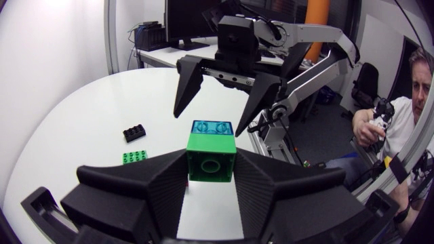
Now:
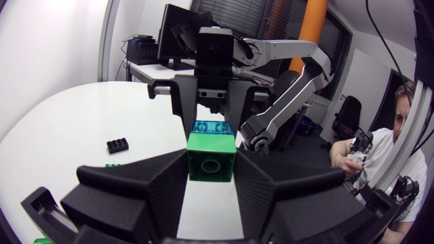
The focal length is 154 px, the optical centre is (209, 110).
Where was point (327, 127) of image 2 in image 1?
[347, 95]
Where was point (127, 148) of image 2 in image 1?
[144, 134]
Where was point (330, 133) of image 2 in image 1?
[350, 102]
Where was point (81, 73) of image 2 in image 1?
[92, 70]
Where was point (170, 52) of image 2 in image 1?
[178, 33]
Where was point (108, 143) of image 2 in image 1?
[124, 132]
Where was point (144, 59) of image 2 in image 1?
[154, 45]
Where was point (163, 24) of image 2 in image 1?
[166, 7]
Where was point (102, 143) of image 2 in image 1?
[118, 133]
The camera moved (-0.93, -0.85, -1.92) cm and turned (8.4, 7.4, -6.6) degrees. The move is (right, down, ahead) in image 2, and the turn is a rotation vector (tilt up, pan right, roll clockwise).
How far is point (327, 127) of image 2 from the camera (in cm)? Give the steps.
In image 1: (347, 95)
Lens distortion: too large to triangulate
Depth by eye ≈ 245.7 cm
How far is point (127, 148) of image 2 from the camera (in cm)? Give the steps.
In image 1: (144, 134)
Lens distortion: too large to triangulate
Depth by eye ≈ 39.3 cm
